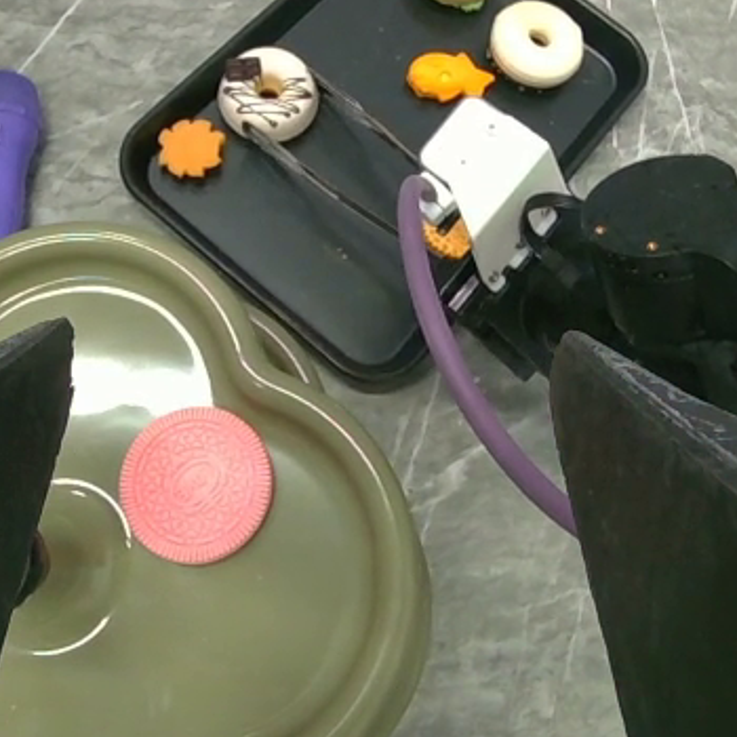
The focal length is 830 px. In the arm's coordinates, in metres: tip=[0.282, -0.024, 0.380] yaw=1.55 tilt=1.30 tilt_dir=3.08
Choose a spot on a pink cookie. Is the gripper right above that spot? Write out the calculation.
Pink cookie: pixel (194, 483)
Spot straight below the gripper: (274, 447)
Error right in the image ≈ -0.023 m
Error up in the image ≈ -0.011 m
Image right, in the arm's axes = (cos(yaw), sin(yaw)) = (cos(1.55), sin(1.55)) = (0.021, 1.000)
Image up, in the arm's axes = (-sin(yaw), cos(yaw)) = (-1.000, 0.021)
Move = error right × image right + error up × image up = -0.023 × (0.021, 1.000) + (-0.011) × (-1.000, 0.021) = (0.011, -0.023) m
New position = tip + move = (0.282, -0.024) + (0.011, -0.023) = (0.293, -0.047) m
Length of the move = √(0.011² + (-0.023)²) = 0.025 m
Lined up (within 0.02 m)? 0.025 ≥ 0.02, so no
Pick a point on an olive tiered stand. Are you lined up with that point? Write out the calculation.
Olive tiered stand: pixel (306, 664)
Spot straight below the gripper: (274, 447)
Error right in the image ≈ 0.012 m
Error up in the image ≈ -0.059 m
Image right, in the arm's axes = (cos(yaw), sin(yaw)) = (cos(1.55), sin(1.55)) = (0.021, 1.000)
Image up, in the arm's axes = (-sin(yaw), cos(yaw)) = (-1.000, 0.021)
Move = error right × image right + error up × image up = 0.012 × (0.021, 1.000) + (-0.059) × (-1.000, 0.021) = (0.059, 0.011) m
New position = tip + move = (0.282, -0.024) + (0.059, 0.011) = (0.341, -0.013) m
Length of the move = √(0.059² + 0.011²) = 0.060 m
Lined up (within 0.02 m)? 0.060 ≥ 0.02, so no
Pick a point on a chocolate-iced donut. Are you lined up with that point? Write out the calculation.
Chocolate-iced donut: pixel (272, 95)
Spot straight below the gripper: (274, 447)
Error right in the image ≈ -0.001 m
Error up in the image ≈ 0.272 m
Image right, in the arm's axes = (cos(yaw), sin(yaw)) = (cos(1.55), sin(1.55)) = (0.021, 1.000)
Image up, in the arm's axes = (-sin(yaw), cos(yaw)) = (-1.000, 0.021)
Move = error right × image right + error up × image up = -0.001 × (0.021, 1.000) + 0.272 × (-1.000, 0.021) = (-0.272, 0.005) m
New position = tip + move = (0.282, -0.024) + (-0.272, 0.005) = (0.010, -0.019) m
Length of the move = √((-0.272)² + 0.005²) = 0.272 m
Lined up (within 0.02 m)? 0.272 ≥ 0.02, so no
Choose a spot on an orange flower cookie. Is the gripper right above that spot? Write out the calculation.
Orange flower cookie: pixel (192, 148)
Spot straight below the gripper: (274, 447)
Error right in the image ≈ -0.051 m
Error up in the image ≈ 0.235 m
Image right, in the arm's axes = (cos(yaw), sin(yaw)) = (cos(1.55), sin(1.55)) = (0.021, 1.000)
Image up, in the arm's axes = (-sin(yaw), cos(yaw)) = (-1.000, 0.021)
Move = error right × image right + error up × image up = -0.051 × (0.021, 1.000) + 0.235 × (-1.000, 0.021) = (-0.236, -0.046) m
New position = tip + move = (0.282, -0.024) + (-0.236, -0.046) = (0.046, -0.070) m
Length of the move = √((-0.236)² + (-0.046)²) = 0.240 m
Lined up (within 0.02 m)? 0.240 ≥ 0.02, so no
